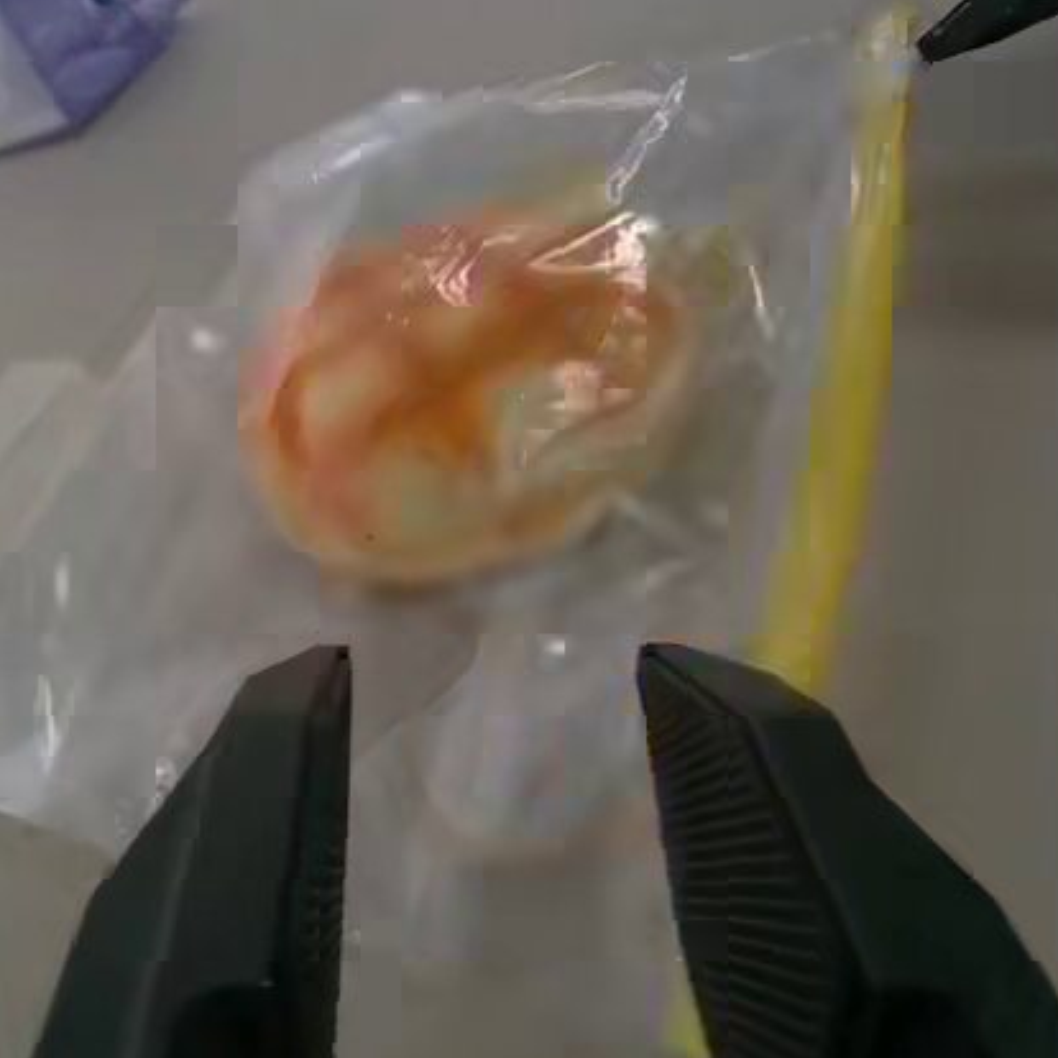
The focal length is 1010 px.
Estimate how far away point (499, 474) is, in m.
0.183
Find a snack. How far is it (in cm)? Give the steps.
Pixel: (471, 382)
Edges: (252, 456), (691, 328)
Apparent size = √((691 - 252)² + (456 - 328)²) = 457 px
Real size ≈ 9.0 cm
Distance = focal length · real size / apparent size = 1010 · 9.0 / 457 = 19.9 cm
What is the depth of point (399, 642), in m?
0.195
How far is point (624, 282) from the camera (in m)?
0.189
